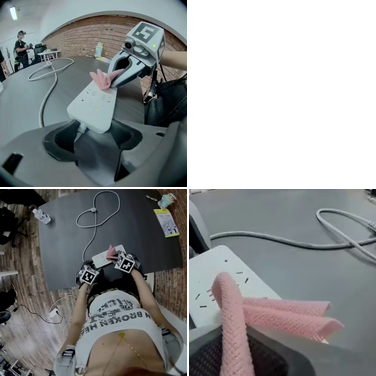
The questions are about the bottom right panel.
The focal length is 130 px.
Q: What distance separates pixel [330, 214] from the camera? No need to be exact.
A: 36 centimetres.
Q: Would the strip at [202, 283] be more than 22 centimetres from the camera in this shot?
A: No.
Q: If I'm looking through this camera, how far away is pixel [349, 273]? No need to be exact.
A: 23 centimetres.
